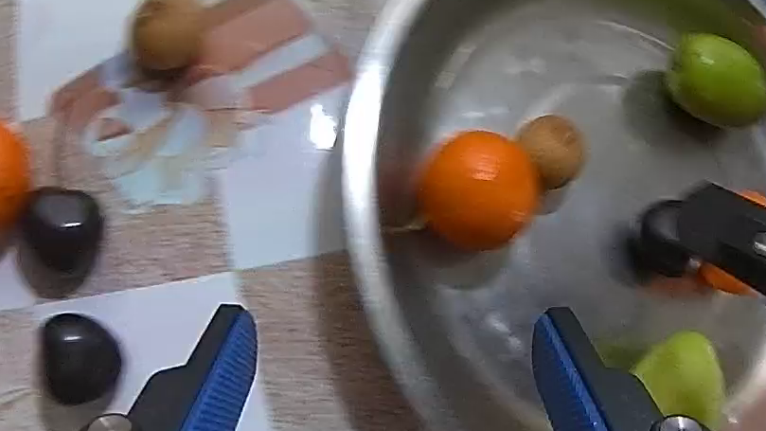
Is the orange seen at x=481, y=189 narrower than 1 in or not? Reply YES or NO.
NO
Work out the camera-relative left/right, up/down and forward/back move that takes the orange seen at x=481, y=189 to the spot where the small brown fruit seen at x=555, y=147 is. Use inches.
1.1 right; 0.5 up; 0.9 forward
